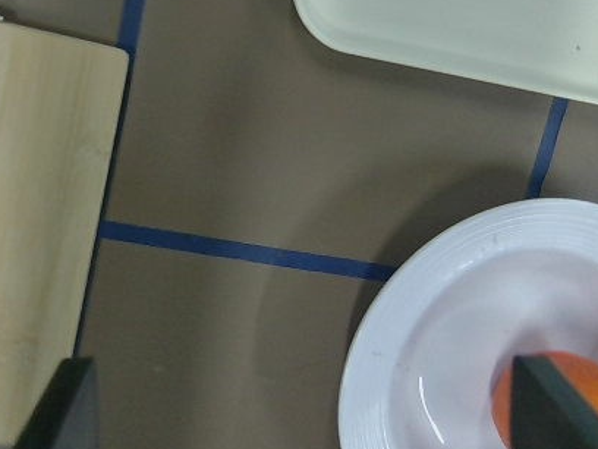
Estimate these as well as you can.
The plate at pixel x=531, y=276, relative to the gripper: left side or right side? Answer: Right
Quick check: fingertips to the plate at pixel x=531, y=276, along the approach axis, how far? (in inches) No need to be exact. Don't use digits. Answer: Nine inches
